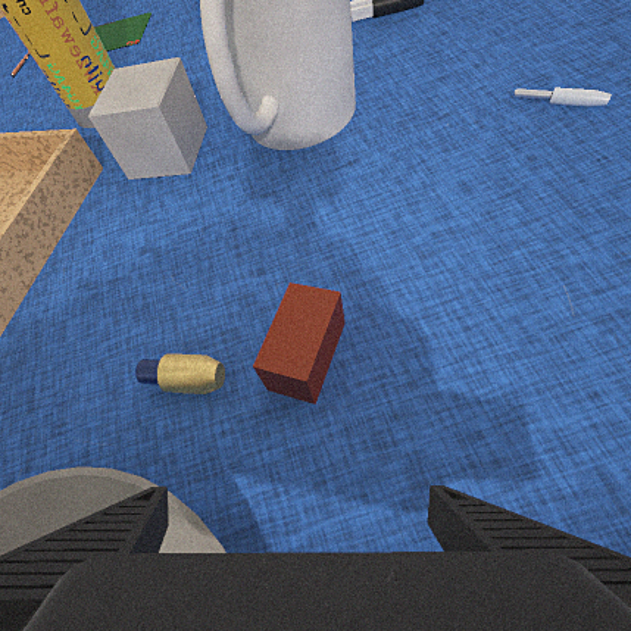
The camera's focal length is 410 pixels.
teleop check: sideways distance from claw to the plug at [183, 372]?
left by 4.4cm
How far in front of the tool tip does the plug at [183, 372] sit along the tool axis, ignoring sideways offset?
5.3cm
What would it take, sideways and vertically, for the arm to point at the bottle at [63, 50]?
left by 14.1cm / up by 21.6cm
how far do the fingers have to go forward to get to the mug at [283, 66]
11.2cm
What lateral and vertical jog brings the TCP onto the line toward the plug at [567, 96]?
right by 14.3cm / up by 15.9cm
How should the TCP move, along its own three axes, to reach the block at [150, 119]?
left by 7.3cm / up by 15.5cm / forward by 13.3cm
How much farther forward along the gripper's axis is the block at [300, 341] than the fingertips?
4.0cm
Give the up/down error between the gripper's forward axis and the mug at [283, 66], measured in the wrist camera view.
up by 17.3cm
